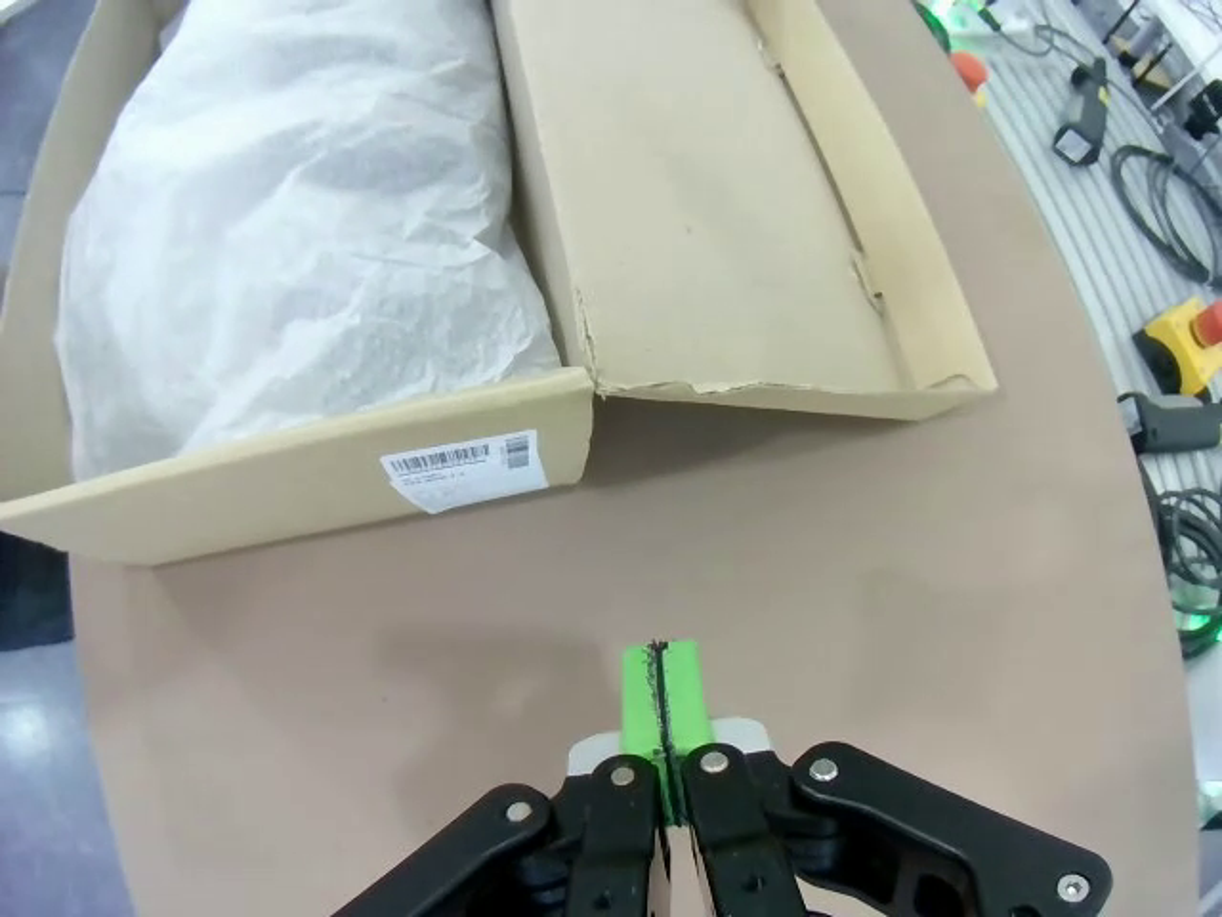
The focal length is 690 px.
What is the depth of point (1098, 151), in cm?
54.3
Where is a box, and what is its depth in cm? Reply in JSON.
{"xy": [732, 243], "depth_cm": 25.8}
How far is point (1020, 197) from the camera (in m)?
0.384
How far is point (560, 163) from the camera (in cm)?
21.4
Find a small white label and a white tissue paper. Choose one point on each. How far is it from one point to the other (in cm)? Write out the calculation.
Small white label: pixel (468, 472), depth ≈ 23.4 cm
White tissue paper: pixel (291, 249), depth ≈ 21.5 cm
Difference in the image plane ≈ 9.9 cm
Depth difference = 23.4 − 21.5 = 1.9 cm
Distance = √(difference in the image plane² + depth difference²) = √(9.9² + 1.9²) = 10.1 cm
